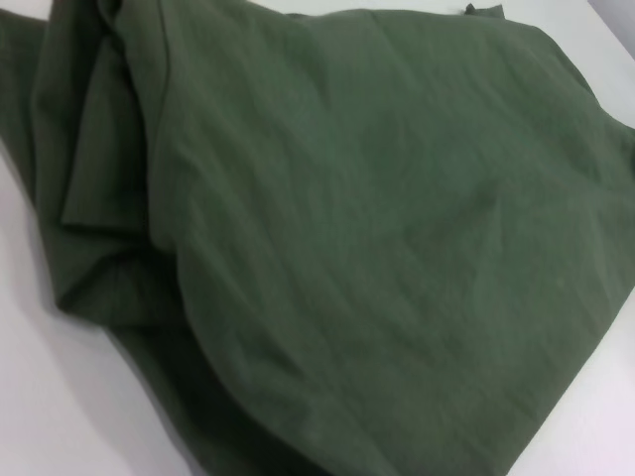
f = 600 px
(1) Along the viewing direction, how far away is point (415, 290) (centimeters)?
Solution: 28.4cm.
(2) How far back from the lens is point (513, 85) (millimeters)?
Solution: 435mm.
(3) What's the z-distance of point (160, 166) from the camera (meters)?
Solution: 0.218m.
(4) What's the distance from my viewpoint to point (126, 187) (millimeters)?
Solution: 222mm.
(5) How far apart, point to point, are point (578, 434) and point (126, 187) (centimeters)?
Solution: 26.1cm.
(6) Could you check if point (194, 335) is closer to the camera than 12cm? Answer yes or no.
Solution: No.
